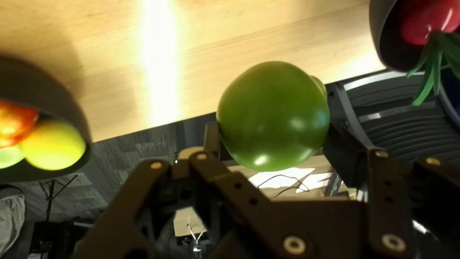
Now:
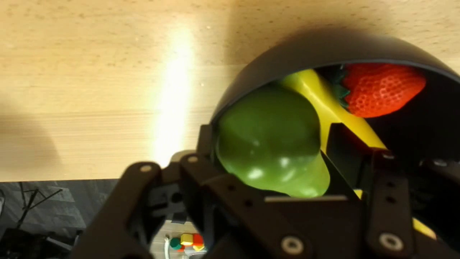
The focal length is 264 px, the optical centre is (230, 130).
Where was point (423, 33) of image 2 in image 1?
out of view
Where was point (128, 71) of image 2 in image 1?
[204, 17]
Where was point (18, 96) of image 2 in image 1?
[106, 61]
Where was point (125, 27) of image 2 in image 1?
out of view
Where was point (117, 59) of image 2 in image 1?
[196, 8]
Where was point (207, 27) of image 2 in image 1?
out of view
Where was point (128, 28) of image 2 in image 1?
out of view
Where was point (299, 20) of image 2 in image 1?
out of view
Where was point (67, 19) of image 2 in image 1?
out of view
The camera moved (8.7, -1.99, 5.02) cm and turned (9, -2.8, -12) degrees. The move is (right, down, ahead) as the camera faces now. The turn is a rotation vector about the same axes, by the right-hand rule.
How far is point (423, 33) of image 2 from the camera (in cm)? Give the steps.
In image 1: out of view, so can't triangulate
Depth ≈ 17.7 cm
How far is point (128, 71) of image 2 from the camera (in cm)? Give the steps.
In image 1: (204, 17)
Lens distortion: small
Corrected for the turn = (204, 17) rotated by (-9, 2.8, 12) degrees = (236, 62)
Disparity in x = 236 - 128 = 108 px
Pixels from centre = 236 - 230 = 6 px
Depth = (focal length × move right - pixels from centre × move ahead) / disparity = (264 × 8.7 - 6 × 5.02) / 108 = (2296.8 - 30.12) / 108 = 2266.68 / 108 = 21.0 cm
